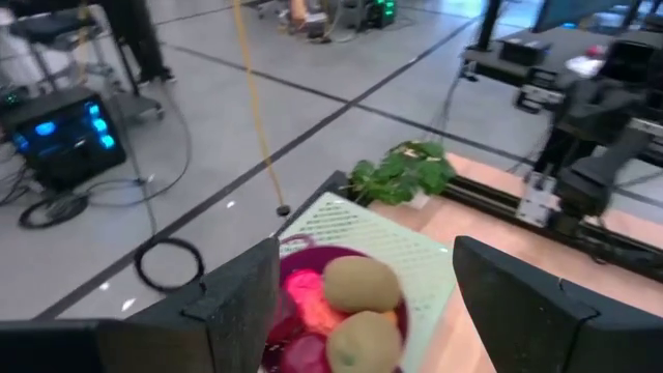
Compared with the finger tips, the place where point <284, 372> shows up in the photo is lower.
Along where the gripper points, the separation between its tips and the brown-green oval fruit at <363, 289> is 14 cm.
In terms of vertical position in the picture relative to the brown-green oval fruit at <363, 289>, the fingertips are further up.
